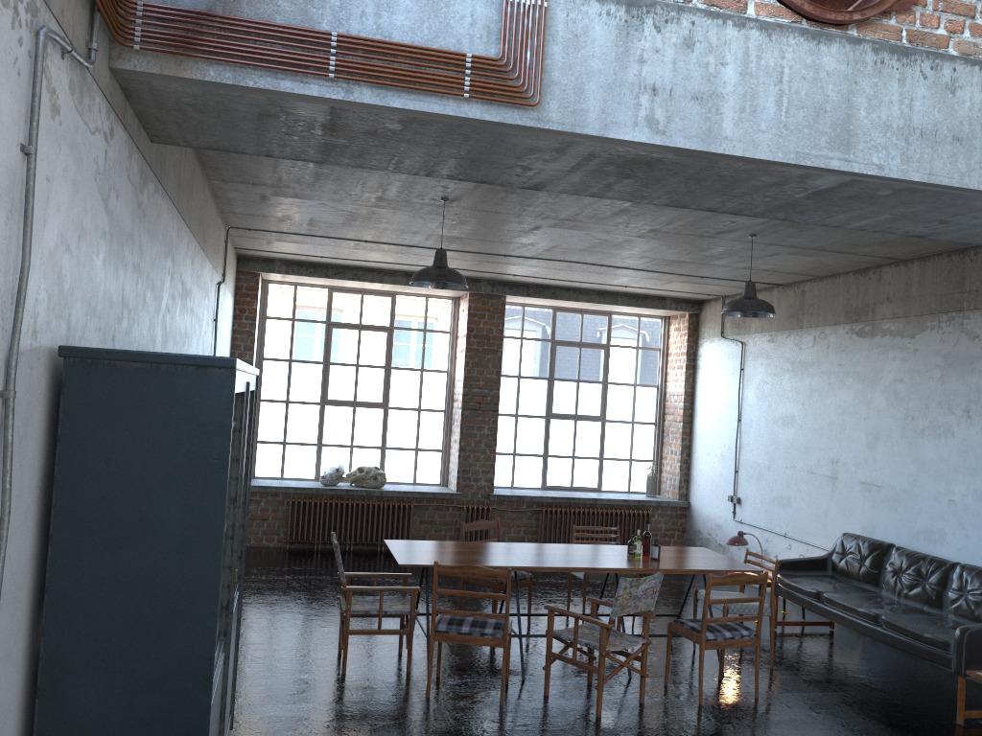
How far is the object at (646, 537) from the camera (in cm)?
755.3
